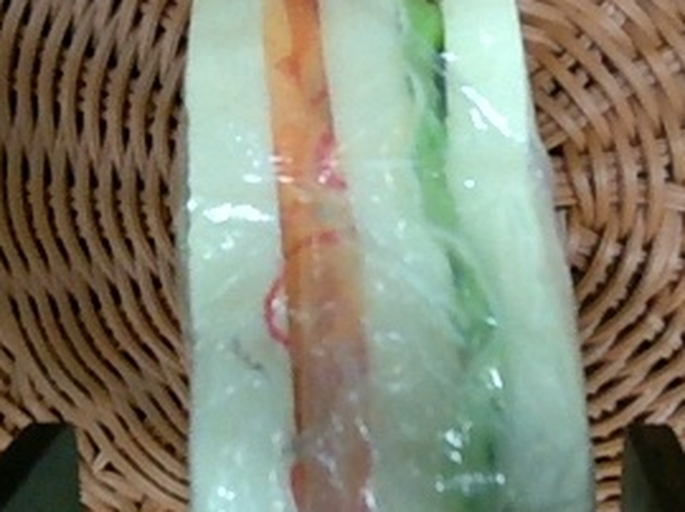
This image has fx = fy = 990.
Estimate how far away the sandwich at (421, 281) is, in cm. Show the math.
Physical size ≈ 5.2 cm
Endpoints: (184, 285), (570, 279)
Size in the image = √((570 - 184)² + (285 - 279)²) = 386 px
Distance from the camera = focal length × physical size / size in the image = 990 × 5.2 / 386 = 13.3 cm
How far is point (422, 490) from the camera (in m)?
0.12
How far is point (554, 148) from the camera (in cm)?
19.2
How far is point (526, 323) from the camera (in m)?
0.13
